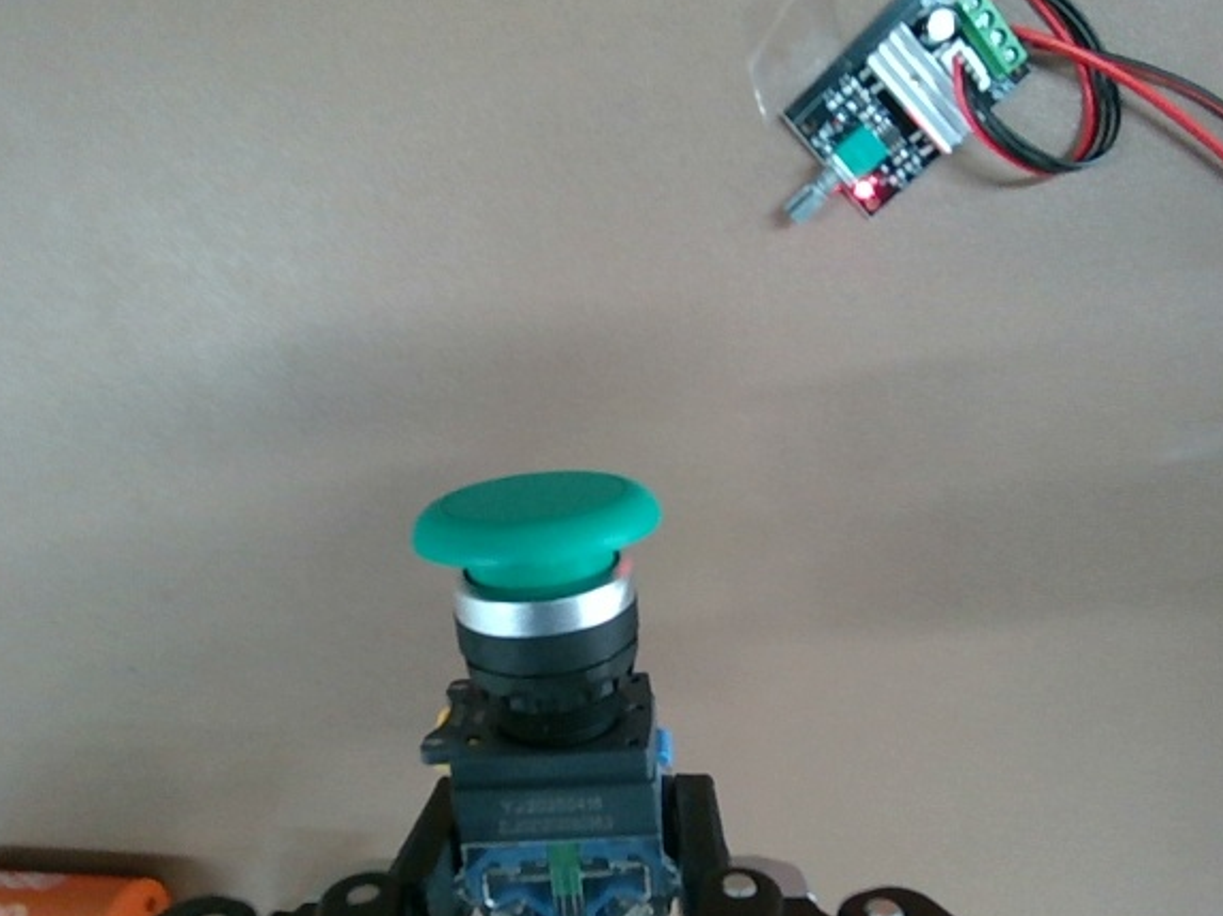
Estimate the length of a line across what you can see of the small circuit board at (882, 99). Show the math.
Physical span ≈ 3.5 cm
Edge pixels: (838, 55), (938, 155)
Span in pixels = √((938 - 838)² + (155 - 55)²) = 141 px
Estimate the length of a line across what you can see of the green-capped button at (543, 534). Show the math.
Physical span ≈ 3.7 cm
Edge pixels: (413, 543), (655, 527)
Span in pixels = √((655 - 413)² + (543 - 527)²) = 243 px
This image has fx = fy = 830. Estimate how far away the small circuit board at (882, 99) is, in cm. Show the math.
Distance = focal length × physical span / span in pixels = 830 × 3.5 / 141 = 20.6 cm
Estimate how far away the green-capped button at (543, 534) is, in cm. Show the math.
Distance = focal length × physical span / span in pixels = 830 × 3.7 / 243 = 12.6 cm
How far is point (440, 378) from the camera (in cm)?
24.2
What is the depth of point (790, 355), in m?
0.231
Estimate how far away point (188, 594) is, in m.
0.273
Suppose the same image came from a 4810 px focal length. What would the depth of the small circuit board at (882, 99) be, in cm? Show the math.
Distance = focal length × physical span / span in pixels = 4810 × 3.5 / 141 = 119.4 cm
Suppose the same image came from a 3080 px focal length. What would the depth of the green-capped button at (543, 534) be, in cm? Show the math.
Distance = focal length × physical span / span in pixels = 3080 × 3.7 / 243 = 46.9 cm
